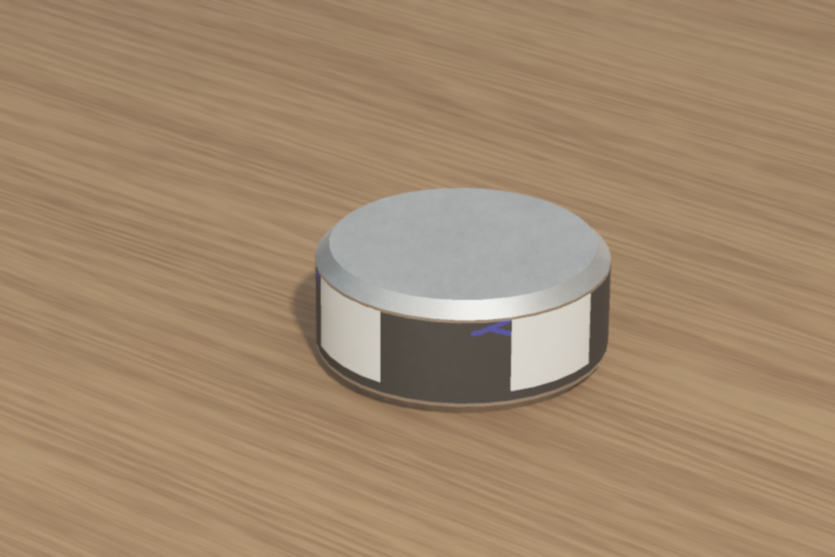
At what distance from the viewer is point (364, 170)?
102.8 cm

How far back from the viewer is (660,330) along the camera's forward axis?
921 millimetres

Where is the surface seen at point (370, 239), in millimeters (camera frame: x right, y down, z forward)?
(-14, -11, 895)

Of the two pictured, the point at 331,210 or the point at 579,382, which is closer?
the point at 579,382

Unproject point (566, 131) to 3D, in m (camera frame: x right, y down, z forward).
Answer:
(0.051, -0.050, 1.058)

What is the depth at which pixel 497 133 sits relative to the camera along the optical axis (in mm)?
1057

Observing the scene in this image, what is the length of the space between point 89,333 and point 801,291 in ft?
0.708

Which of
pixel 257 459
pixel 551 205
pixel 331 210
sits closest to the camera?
pixel 257 459

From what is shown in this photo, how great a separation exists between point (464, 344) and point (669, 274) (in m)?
0.117

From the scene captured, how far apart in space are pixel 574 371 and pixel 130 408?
0.126 m

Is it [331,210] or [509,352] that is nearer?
[509,352]

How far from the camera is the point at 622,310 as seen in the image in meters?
0.933

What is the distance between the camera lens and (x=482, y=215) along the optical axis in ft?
2.986

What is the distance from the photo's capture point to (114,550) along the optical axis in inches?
31.66

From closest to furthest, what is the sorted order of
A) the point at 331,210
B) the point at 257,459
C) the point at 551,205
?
1. the point at 257,459
2. the point at 551,205
3. the point at 331,210

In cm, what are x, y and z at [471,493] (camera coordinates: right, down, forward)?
(1.5, 5.7, 83.2)

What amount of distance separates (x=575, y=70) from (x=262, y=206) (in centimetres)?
16.0

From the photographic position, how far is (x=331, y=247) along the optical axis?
35.02 inches

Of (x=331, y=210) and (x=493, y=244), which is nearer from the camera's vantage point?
(x=493, y=244)

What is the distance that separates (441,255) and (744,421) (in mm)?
98

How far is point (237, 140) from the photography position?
3.445 ft

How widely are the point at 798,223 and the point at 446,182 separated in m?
0.116

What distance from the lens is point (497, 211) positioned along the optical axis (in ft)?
2.994
